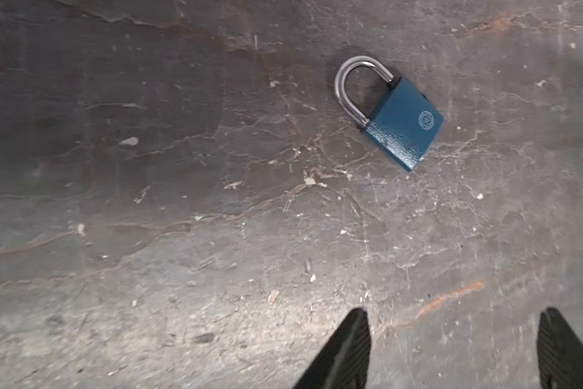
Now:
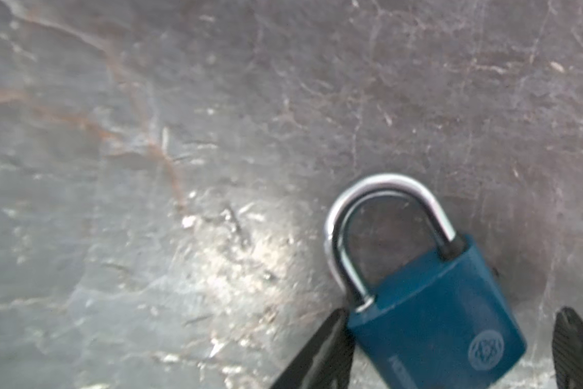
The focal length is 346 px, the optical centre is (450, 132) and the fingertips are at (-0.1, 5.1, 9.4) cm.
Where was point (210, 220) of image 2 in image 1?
[284, 82]
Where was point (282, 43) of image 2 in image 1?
out of view
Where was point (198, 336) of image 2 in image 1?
[286, 147]
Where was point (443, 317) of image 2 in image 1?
[406, 107]
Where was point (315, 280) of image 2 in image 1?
[339, 110]
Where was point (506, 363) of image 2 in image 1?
[437, 125]
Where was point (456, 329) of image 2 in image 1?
[410, 113]
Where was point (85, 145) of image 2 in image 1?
[215, 46]
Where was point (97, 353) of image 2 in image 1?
[233, 163]
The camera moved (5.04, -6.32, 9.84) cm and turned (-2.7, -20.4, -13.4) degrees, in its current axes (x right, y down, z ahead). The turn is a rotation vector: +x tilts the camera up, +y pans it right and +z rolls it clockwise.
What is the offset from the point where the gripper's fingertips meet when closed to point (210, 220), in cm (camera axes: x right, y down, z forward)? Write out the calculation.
Same point in image 1: (284, 82)
Lens distortion: small
Without the rotation = (284, 82) rotated by (2.7, 20.4, 13.4) degrees = (433, 50)
Parallax in x = 433 - 210 = 223 px
Pixels from centre = 433 - 450 = -17 px
Depth = (focal length * move right - pixels from centre * move ahead) / parallax = (346 * 5.04 - (-17) * 9.84) / 223 = (1743.84 - (-167.28)) / 223 = 1911.12 / 223 = 8.6 cm
Right of the camera ~ -6.0 cm
Down from the camera ~ 2.0 cm
Offset = (right, down, depth) - fingertips = (-6.0, 2.0, 8.6) - (-0.1, 5.1, 9.4) = (-5.9, -3.1, -0.8) cm
Between the fingers? no
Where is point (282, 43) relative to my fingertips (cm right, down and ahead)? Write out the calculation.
Same point in image 1: out of view, so can't triangulate
Estimated depth ~ 8.4 cm
Right of the camera ~ -4.1 cm
Down from the camera ~ -2.0 cm
Offset = (right, down, depth) - fingertips = (-4.1, -2.0, 8.4) - (-0.1, 5.1, 9.4) = (-4.0, -7.1, -1.0) cm
Between the fingers? no
